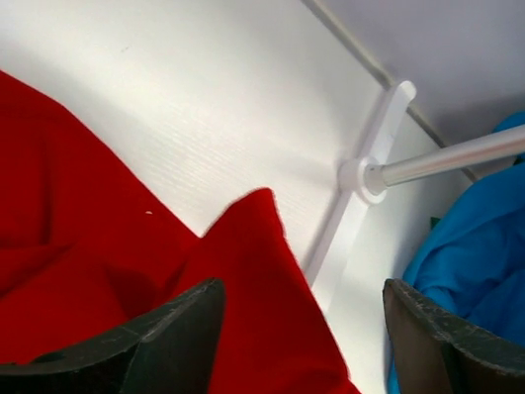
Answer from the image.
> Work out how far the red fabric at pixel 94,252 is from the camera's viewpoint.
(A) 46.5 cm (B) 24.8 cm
B
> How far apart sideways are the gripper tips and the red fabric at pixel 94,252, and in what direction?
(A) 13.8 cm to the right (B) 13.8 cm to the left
B
